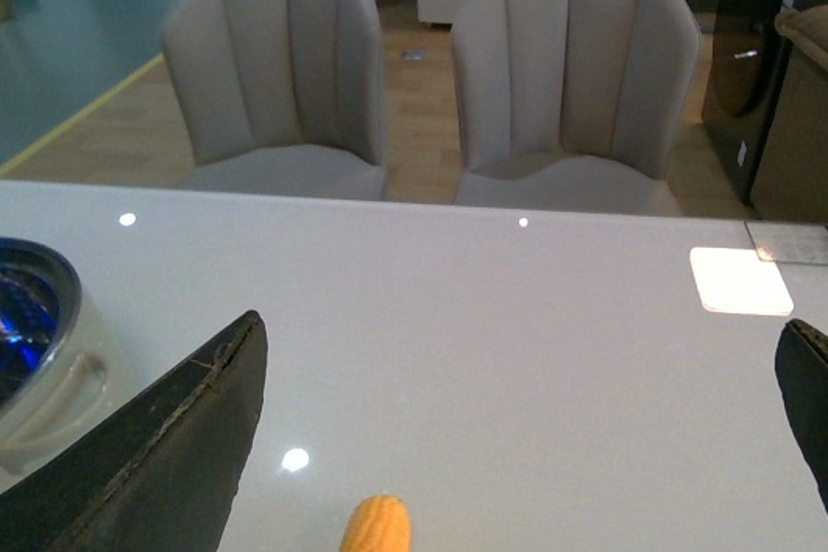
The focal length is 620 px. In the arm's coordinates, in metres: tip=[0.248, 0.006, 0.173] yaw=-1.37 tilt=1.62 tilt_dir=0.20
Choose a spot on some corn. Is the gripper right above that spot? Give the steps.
Corn: at (376, 532)
Where the gripper would land: below the image
Error right in the image: about -0.071 m
Error up in the image: about 0.160 m
Image right, in the arm's axes = (cos(yaw), sin(yaw)) = (cos(-1.37), sin(-1.37)) = (0.199, -0.980)
Image up, in the arm's axes = (-sin(yaw), cos(yaw)) = (0.980, 0.199)
Move = error right * image right + error up * image up = -0.071 * (0.199, -0.980) + 0.160 * (0.980, 0.199) = (0.143, 0.101) m
New position = tip + move = (0.248, 0.006) + (0.143, 0.101) = (0.391, 0.107) m
Length of the move = sqrt(0.143^2 + 0.101^2) = 0.175 m
Lined up (within 0.02 m)? 0.175 >= 0.02, so no
